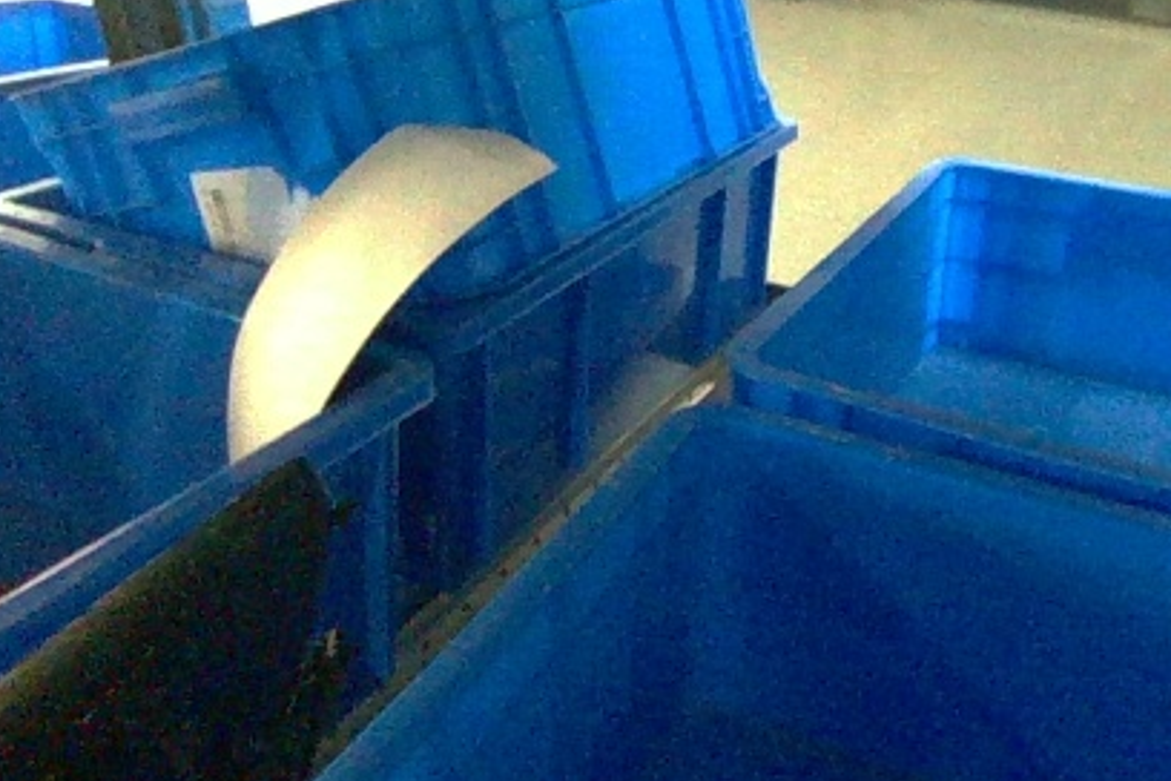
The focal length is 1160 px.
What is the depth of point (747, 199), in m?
0.884
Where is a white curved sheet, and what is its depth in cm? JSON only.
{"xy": [374, 268], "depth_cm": 49.2}
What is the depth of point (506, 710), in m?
0.365
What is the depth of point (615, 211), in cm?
70.0
